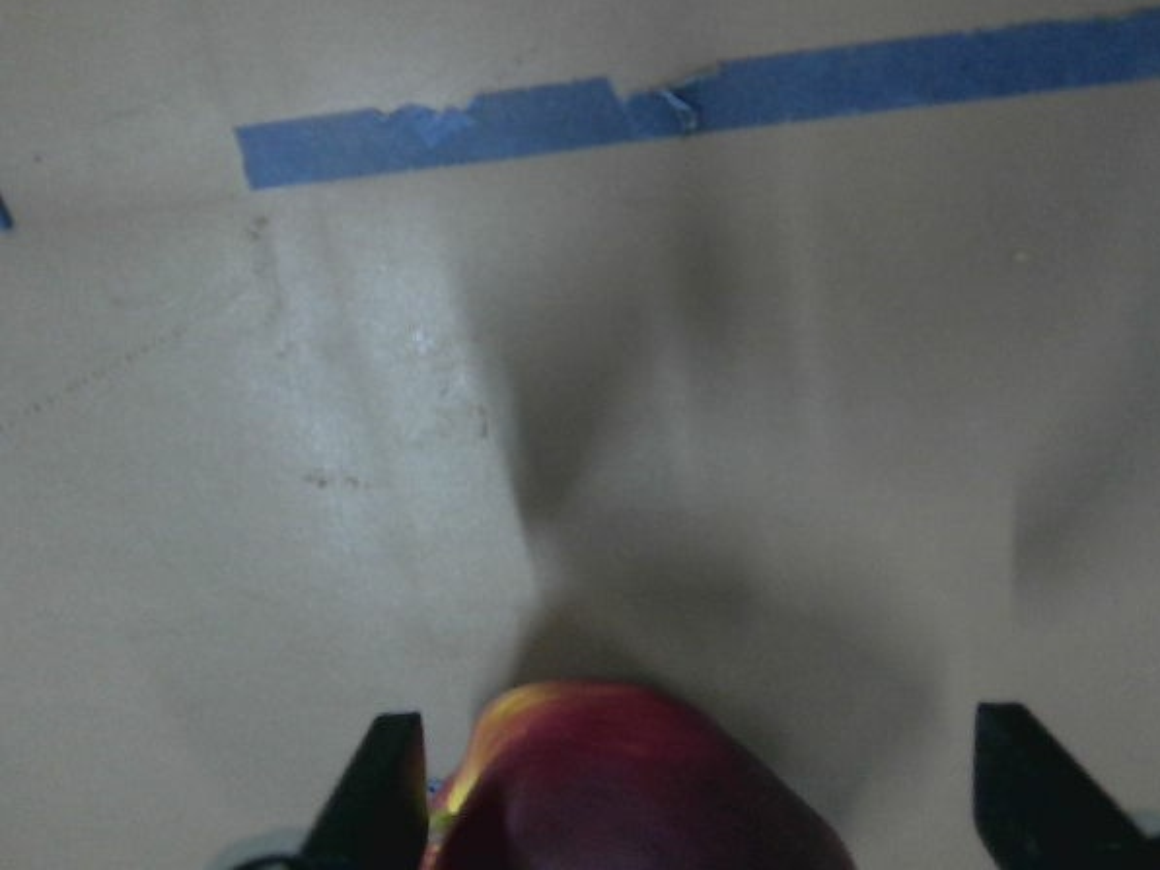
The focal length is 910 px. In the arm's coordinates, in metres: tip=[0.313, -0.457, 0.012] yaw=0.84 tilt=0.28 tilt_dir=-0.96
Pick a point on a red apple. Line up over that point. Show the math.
Red apple: pixel (580, 773)
Going straight down, the gripper lands at: (692, 655)
Gap right in the picture ~ -0.020 m
Gap up in the picture ~ -0.007 m
Picture right, in the arm's axes = (cos(yaw), sin(yaw)) = (cos(0.84), sin(0.84)) = (0.667, 0.745)
Picture up, in the arm's axes = (-sin(yaw), cos(yaw)) = (-0.745, 0.667)
Move = gap right * picture right + gap up * picture up = -0.020 * (0.667, 0.745) + (-0.007) * (-0.745, 0.667) = (-0.008, -0.020) m
Goal = tip + move = (0.313, -0.457) + (-0.008, -0.020) = (0.305, -0.477) m
Length of the move = sqrt((-0.008)**2 + (-0.020)**2) = 0.022 m
Lined up before moving (within 0.02 m)? 0.022 >= 0.02, so no
